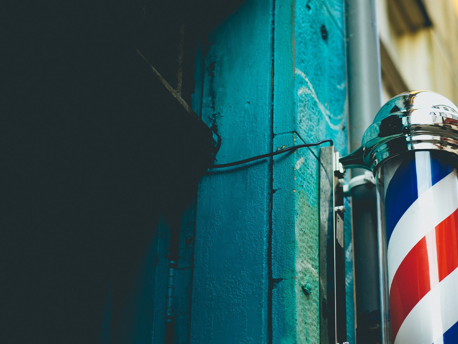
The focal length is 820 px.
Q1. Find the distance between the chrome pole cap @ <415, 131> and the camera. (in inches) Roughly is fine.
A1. approximately 56 in

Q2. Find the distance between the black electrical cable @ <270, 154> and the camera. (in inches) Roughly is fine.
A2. approximately 60 in

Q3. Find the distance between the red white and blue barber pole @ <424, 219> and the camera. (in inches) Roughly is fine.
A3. approximately 54 in

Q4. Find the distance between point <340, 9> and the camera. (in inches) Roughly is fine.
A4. approximately 77 in

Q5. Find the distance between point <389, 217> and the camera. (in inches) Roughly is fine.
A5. approximately 55 in

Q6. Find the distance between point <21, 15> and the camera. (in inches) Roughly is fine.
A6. approximately 49 in

